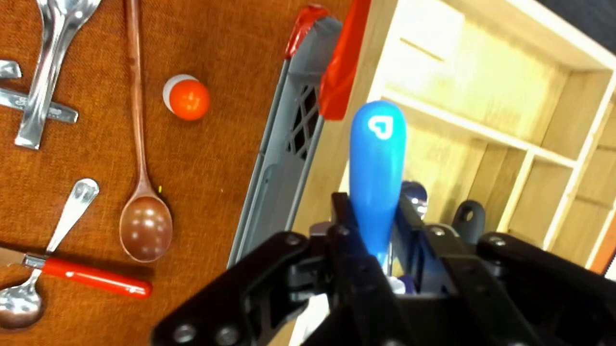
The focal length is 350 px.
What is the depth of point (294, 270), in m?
0.12
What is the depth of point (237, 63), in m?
0.33
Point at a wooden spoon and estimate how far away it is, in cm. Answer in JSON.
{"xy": [145, 228], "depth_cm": 31.5}
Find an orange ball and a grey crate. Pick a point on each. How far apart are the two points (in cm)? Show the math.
Orange ball: at (190, 99), depth ≈ 26.7 cm
Grey crate: at (288, 154), depth ≈ 31.3 cm
Difference in the image plane ≈ 8.2 cm
Depth difference = 31.3 - 26.7 = 4.6 cm
Distance = √(difference in the image plane² + depth difference²) = √(8.2² + 4.6²) = 9.4 cm
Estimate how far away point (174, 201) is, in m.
0.33
